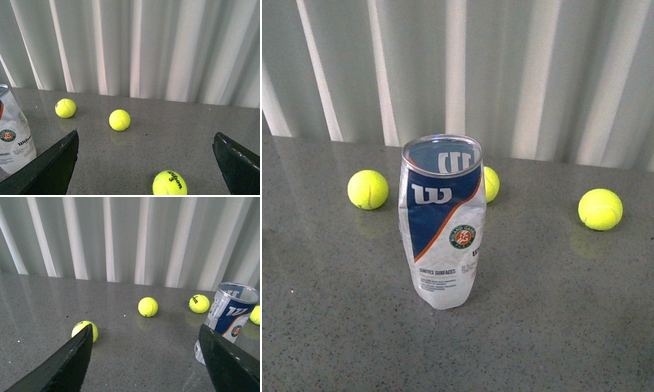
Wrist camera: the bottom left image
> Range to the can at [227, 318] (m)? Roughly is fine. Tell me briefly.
It's 0.32 m away.
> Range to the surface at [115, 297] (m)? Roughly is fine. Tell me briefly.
It's 0.66 m away.
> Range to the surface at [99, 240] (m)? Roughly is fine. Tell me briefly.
It's 0.68 m away.
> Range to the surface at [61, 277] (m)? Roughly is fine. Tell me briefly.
It's 0.80 m away.
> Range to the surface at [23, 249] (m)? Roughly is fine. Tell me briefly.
It's 0.74 m away.
